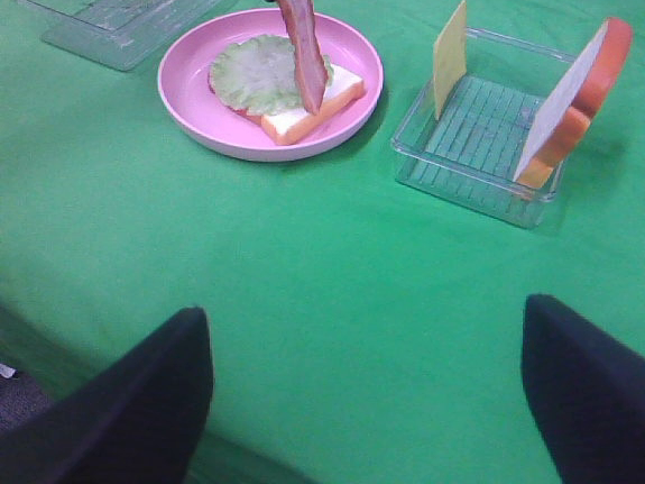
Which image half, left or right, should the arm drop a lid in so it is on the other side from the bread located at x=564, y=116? left
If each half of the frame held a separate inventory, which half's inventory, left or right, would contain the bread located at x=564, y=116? right
